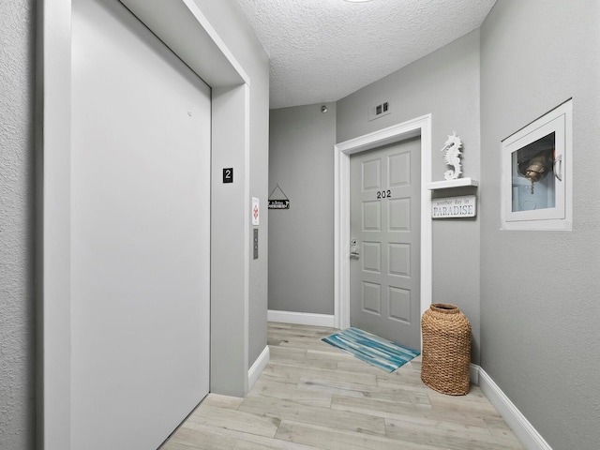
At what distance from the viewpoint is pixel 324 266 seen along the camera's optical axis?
3.19m

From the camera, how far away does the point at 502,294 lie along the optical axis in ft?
5.62

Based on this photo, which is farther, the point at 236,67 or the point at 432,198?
the point at 432,198

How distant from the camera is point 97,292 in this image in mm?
1059

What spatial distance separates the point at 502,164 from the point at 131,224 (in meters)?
2.06

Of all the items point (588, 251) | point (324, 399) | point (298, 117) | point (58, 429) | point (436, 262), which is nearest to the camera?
point (58, 429)

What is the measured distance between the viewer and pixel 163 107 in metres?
1.42

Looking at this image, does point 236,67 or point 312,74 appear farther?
point 312,74

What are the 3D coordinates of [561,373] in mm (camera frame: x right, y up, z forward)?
(1120, -637, 1221)

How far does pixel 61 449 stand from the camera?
0.69 m

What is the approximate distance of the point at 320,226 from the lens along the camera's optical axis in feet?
10.5

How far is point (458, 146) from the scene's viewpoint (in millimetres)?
2094

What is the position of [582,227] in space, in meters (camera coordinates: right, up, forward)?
(1.11, -0.01, 1.12)

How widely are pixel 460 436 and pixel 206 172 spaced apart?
2066 mm

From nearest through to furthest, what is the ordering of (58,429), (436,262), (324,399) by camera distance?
1. (58,429)
2. (324,399)
3. (436,262)

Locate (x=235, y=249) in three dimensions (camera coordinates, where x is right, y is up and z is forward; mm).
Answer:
(-408, -158, 1810)

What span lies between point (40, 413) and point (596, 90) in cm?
195

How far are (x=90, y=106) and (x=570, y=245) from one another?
1.95 m

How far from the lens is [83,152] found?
3.32 feet

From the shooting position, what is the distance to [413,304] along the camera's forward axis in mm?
2547

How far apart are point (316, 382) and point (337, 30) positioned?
2505 mm

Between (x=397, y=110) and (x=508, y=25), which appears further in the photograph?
(x=397, y=110)

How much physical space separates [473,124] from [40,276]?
8.17ft
